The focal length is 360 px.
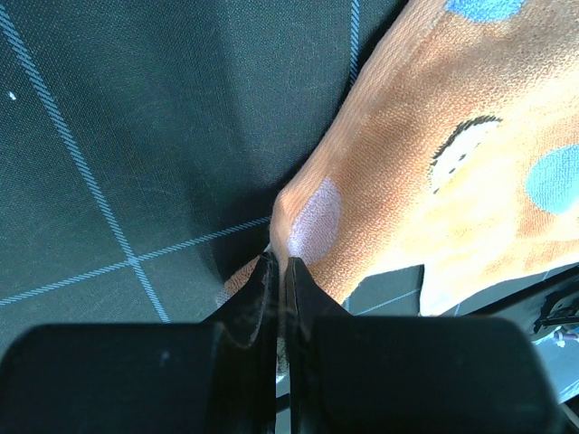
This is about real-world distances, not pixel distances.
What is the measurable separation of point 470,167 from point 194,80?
141 mm

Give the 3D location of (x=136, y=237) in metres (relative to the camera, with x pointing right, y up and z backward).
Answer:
(-0.064, -0.008, -0.146)

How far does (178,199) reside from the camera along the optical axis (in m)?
0.143

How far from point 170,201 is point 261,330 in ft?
0.281

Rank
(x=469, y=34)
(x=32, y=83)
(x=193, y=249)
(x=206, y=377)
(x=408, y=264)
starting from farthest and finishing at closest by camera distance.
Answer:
(x=408, y=264), (x=193, y=249), (x=469, y=34), (x=32, y=83), (x=206, y=377)

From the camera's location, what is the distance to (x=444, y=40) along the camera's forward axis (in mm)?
124

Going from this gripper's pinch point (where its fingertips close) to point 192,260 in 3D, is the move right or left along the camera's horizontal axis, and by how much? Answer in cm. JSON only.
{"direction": "left", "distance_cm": 4.2}

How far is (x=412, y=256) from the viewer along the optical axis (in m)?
0.210

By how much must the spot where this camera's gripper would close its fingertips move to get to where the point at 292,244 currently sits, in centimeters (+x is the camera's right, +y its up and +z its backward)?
(0.4, 0.7, -0.3)

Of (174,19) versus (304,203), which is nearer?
(174,19)

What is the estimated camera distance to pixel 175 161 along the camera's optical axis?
13.3cm

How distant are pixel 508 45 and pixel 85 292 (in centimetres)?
19.1

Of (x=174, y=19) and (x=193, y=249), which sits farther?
(x=193, y=249)

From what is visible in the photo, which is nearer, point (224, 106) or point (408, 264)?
point (224, 106)

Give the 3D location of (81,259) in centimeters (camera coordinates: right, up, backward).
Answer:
(-8.4, -1.6, -14.2)

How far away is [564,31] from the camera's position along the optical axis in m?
0.122

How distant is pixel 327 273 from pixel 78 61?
0.114 metres

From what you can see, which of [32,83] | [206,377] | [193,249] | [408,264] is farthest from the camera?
[408,264]

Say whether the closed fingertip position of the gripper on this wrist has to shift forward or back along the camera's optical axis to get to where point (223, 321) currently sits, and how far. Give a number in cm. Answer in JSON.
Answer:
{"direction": "back", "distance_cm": 6.8}

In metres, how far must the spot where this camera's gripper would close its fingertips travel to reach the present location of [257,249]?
0.029

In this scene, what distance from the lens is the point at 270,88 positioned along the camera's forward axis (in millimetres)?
129

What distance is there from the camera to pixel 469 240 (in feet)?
0.722

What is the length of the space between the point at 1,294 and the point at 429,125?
17.5cm

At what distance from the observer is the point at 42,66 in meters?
0.101

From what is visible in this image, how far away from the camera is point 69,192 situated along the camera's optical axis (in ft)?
0.410

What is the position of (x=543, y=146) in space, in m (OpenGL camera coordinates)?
(0.133, 0.038, -0.185)

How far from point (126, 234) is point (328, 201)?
3.29 inches
